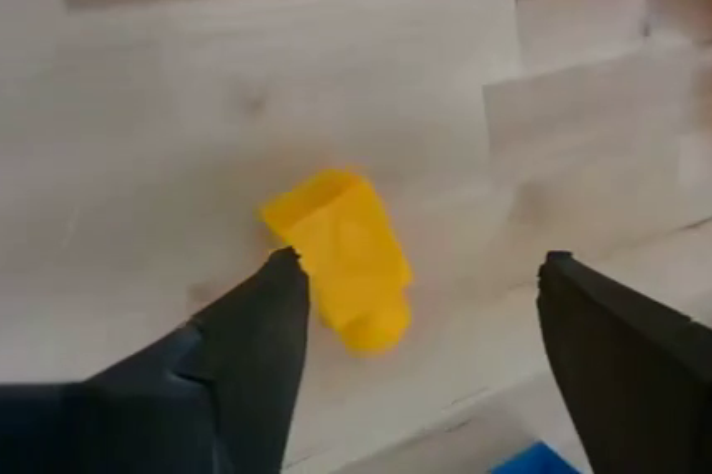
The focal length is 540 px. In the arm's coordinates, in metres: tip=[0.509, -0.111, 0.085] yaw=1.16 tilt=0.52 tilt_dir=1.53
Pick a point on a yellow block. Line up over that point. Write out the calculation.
Yellow block: at (326, 217)
Where the gripper would land: (326, 219)
Error right in the image ≈ 0.000 m
Error up in the image ≈ 0.001 m
Image right, in the arm's axes = (cos(yaw), sin(yaw)) = (cos(1.16), sin(1.16)) = (0.399, 0.917)
Image up, in the arm's axes = (-sin(yaw), cos(yaw)) = (-0.917, 0.399)
Move = error right * image right + error up * image up = 0.000 * (0.399, 0.917) + 0.001 * (-0.917, 0.399) = (-0.001, 0.000) m
New position = tip + move = (0.509, -0.111) + (-0.001, 0.000) = (0.508, -0.111) m
Distance to move = sqrt((-0.001)^2 + 0.000^2) = 0.001 m
Lined up to begin with (within 0.02 m)? 0.001 < 0.02, so yes
